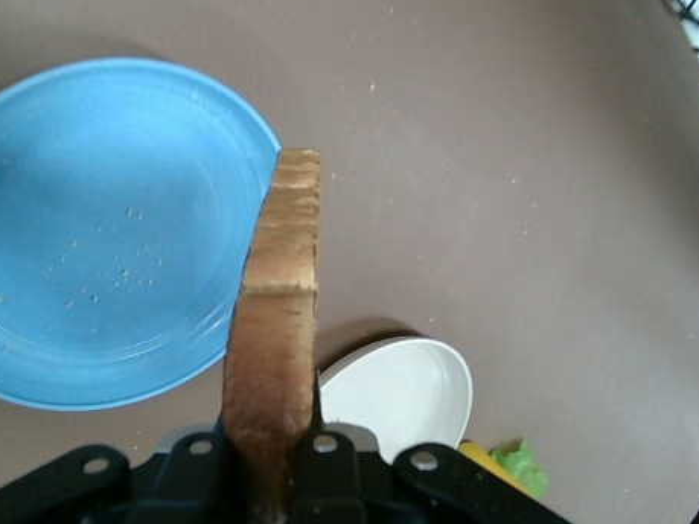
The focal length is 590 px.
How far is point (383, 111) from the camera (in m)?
0.396
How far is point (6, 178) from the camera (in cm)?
28.3
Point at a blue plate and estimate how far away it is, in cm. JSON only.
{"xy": [66, 239], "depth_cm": 30.8}
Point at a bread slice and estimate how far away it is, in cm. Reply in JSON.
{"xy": [277, 293], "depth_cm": 12.9}
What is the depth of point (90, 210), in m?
0.309
